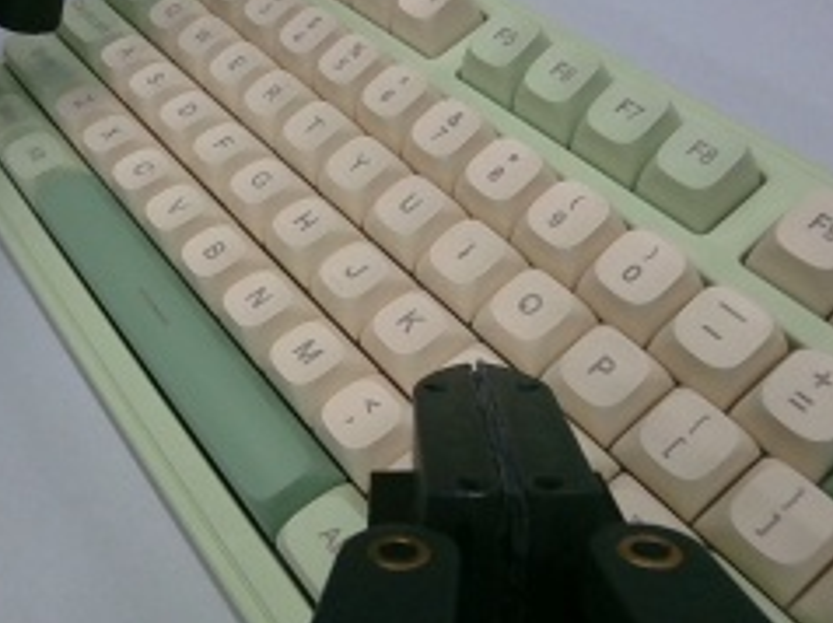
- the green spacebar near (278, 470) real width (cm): 1.7
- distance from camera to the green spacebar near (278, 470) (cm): 14.1
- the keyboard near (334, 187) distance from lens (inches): 7.0
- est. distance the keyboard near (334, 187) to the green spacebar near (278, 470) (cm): 7.2
